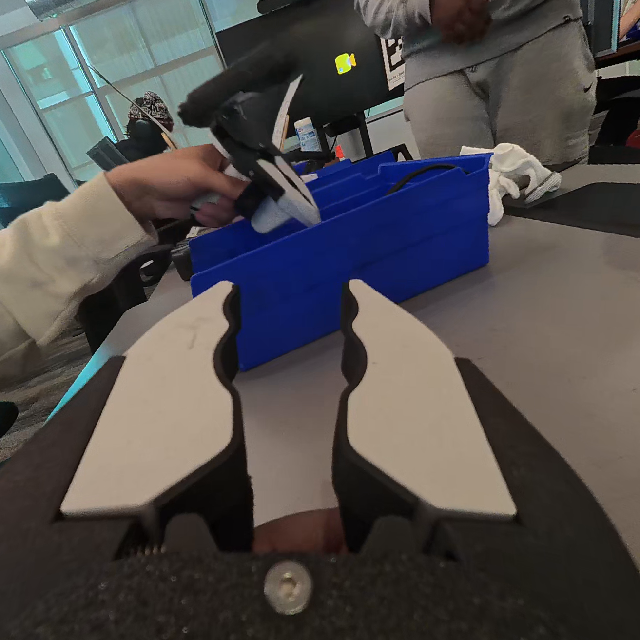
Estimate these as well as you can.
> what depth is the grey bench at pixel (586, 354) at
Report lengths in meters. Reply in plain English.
From the lens, the grey bench at pixel (586, 354) is about 0.249m away.
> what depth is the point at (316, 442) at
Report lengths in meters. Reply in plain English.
From the lens, the point at (316, 442) is about 0.248m away.
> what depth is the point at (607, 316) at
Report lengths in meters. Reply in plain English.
From the lens, the point at (607, 316) is about 0.275m away.
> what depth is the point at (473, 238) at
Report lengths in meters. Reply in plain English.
From the lens, the point at (473, 238) is about 0.378m away.
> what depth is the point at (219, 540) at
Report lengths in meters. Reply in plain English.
From the lens, the point at (219, 540) is about 0.197m away.
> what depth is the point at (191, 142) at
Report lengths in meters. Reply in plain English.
From the lens, the point at (191, 142) is about 4.685m away.
